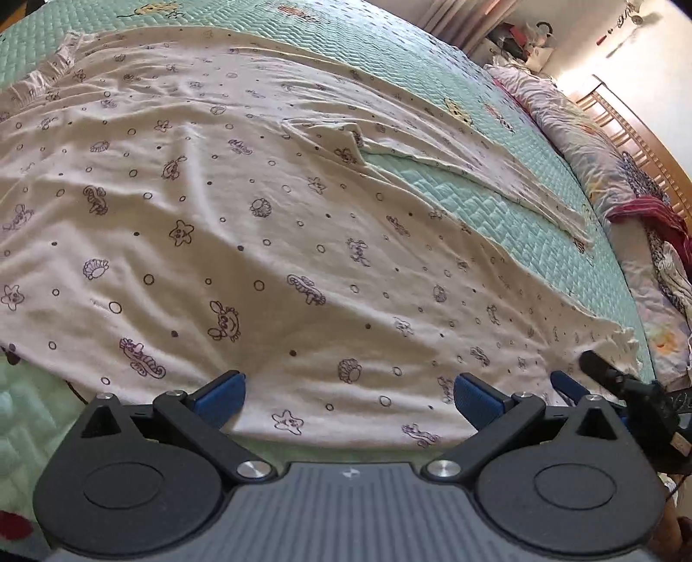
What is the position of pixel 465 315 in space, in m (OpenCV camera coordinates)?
(0.088, 0.012, 0.235)

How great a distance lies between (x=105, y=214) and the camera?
0.133 m

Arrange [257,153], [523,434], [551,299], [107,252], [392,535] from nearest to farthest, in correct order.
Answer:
[392,535], [523,434], [107,252], [257,153], [551,299]

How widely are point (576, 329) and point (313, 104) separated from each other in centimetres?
39.8

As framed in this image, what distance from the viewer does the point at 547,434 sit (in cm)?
7.7

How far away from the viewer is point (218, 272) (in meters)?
0.152

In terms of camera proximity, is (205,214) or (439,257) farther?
(439,257)

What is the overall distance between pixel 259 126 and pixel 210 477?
0.241 metres

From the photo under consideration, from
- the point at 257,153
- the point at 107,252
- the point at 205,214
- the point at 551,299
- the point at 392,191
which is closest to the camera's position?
the point at 107,252

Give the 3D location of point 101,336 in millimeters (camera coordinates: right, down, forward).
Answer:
(-107, 16, 109)

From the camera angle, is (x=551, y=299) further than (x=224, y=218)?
Yes

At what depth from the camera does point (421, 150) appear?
33.6cm

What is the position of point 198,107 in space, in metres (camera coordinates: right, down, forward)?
(-0.118, -0.149, 0.199)

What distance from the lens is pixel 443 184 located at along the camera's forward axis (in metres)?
0.325

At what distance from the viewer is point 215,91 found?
0.735 feet

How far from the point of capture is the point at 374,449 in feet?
0.498

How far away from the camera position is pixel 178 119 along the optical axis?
0.187 m

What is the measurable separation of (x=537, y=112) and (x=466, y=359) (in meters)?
1.453

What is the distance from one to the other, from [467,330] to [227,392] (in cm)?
17.8

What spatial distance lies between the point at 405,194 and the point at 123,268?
21.3 centimetres

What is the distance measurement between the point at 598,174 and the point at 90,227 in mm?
1323

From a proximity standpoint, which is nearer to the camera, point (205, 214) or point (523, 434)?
point (523, 434)

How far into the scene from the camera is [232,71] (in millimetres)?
254
